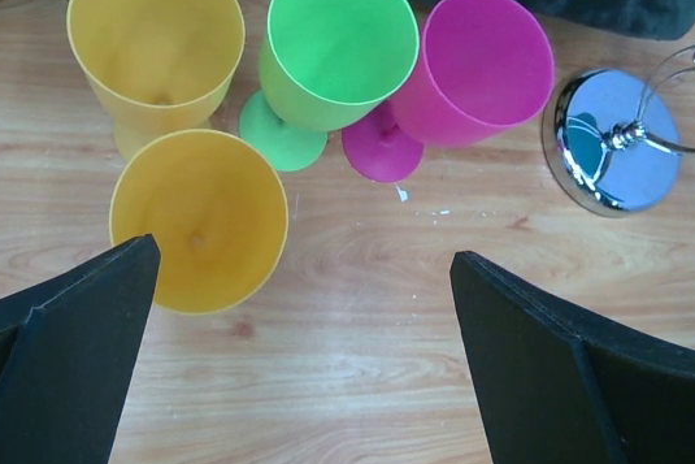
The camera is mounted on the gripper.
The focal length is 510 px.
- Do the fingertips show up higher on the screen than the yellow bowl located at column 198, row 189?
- no
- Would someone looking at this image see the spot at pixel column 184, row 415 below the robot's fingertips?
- yes
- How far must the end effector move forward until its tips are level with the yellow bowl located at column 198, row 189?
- 4.3 in
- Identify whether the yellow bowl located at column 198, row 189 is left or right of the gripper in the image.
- left
